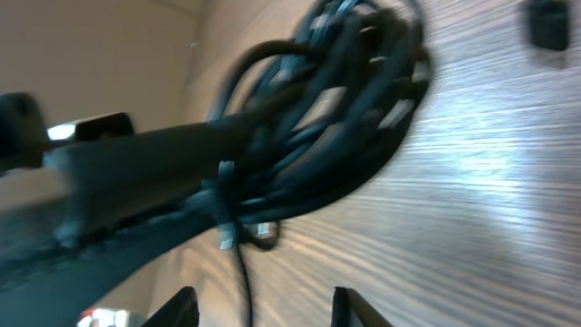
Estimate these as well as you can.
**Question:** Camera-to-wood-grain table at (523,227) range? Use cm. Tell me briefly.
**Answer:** Depth: 16.2 cm.

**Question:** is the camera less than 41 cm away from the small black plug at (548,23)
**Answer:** Yes

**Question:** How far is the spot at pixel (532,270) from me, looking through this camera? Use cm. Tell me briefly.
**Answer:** It's about 15.6 cm away.

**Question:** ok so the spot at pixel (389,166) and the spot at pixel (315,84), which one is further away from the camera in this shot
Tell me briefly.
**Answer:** The spot at pixel (389,166) is deeper.

